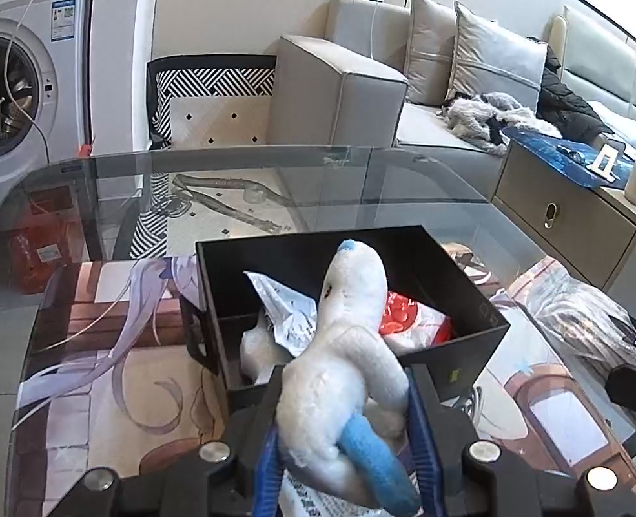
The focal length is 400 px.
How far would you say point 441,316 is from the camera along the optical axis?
0.26 metres

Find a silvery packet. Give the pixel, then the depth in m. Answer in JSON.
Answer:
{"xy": [282, 305], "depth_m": 0.260}

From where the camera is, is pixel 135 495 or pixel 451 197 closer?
pixel 135 495

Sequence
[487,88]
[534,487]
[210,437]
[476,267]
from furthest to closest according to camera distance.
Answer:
1. [487,88]
2. [476,267]
3. [210,437]
4. [534,487]

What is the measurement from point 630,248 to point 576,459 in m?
0.58

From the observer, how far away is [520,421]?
25.0 centimetres

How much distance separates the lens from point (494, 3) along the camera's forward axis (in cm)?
149.3

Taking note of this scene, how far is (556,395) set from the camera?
27.2 cm

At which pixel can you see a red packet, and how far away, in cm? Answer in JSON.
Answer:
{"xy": [405, 313], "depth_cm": 26.2}

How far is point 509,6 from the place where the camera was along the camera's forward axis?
1.51m

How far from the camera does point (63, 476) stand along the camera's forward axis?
17.4cm

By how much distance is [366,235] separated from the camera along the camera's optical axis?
0.970ft

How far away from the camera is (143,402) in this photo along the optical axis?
230mm

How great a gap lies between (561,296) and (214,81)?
1583 millimetres

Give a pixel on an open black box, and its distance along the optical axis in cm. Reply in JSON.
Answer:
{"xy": [473, 305], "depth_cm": 25.6}

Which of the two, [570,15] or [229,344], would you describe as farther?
[570,15]

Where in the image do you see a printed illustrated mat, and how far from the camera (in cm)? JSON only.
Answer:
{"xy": [108, 394], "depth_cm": 22.8}

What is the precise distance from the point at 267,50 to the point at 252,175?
3.776 feet

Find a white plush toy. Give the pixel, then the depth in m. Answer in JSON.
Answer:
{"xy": [340, 374], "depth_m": 0.098}

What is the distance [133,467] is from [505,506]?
21.2cm

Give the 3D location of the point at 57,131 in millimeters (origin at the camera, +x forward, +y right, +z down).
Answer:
(880, -721, -351)

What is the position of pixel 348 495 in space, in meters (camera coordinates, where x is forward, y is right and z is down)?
(0.087, 0.007, 0.060)
